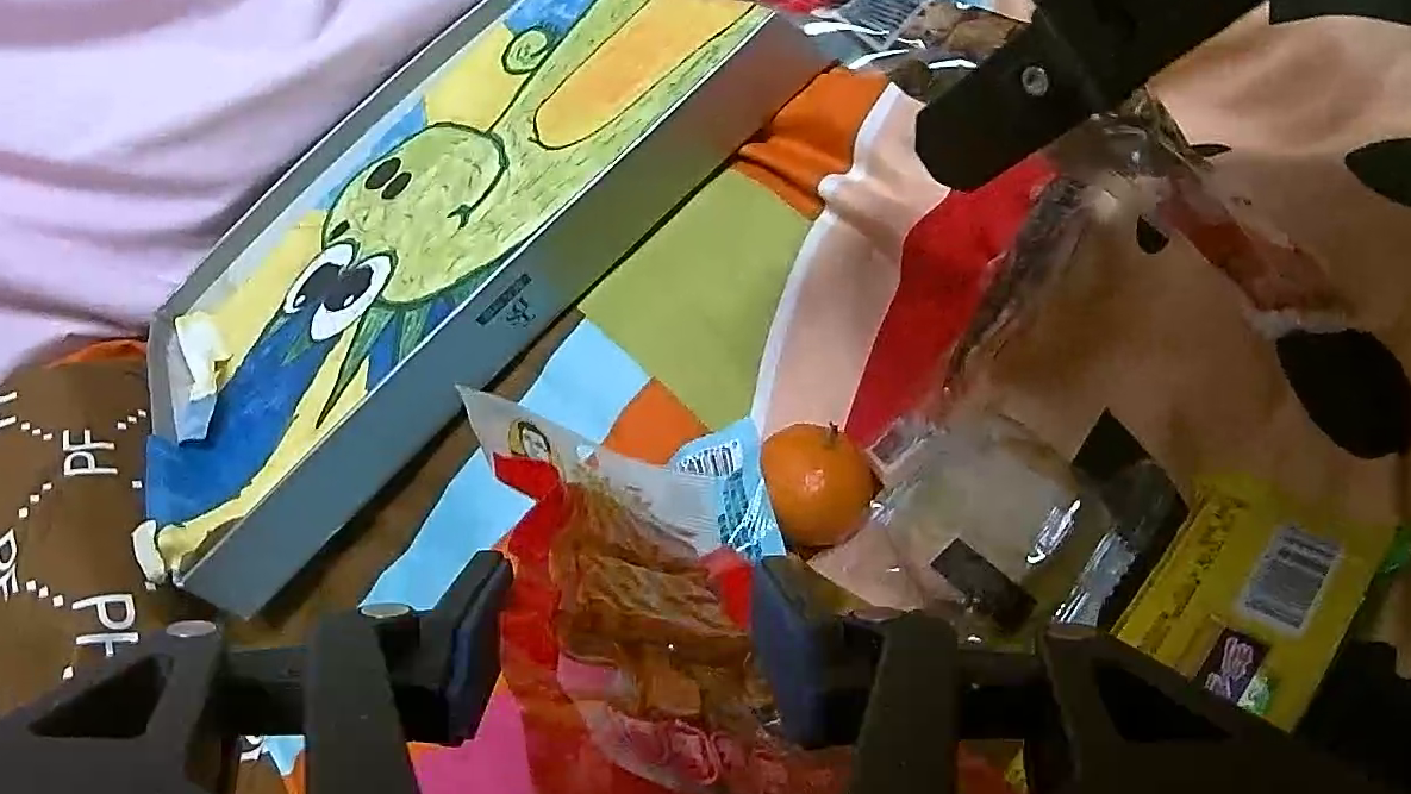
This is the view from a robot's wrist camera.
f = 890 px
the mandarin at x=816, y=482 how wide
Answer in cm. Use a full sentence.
The span of the mandarin at x=816, y=482 from edge to edge is 3 cm.

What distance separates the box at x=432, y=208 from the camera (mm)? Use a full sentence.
The box at x=432, y=208 sits 431 mm from the camera.

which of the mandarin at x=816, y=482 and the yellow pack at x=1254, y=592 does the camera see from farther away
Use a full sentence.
Of the mandarin at x=816, y=482 and the yellow pack at x=1254, y=592, the more remote from the camera is the mandarin.

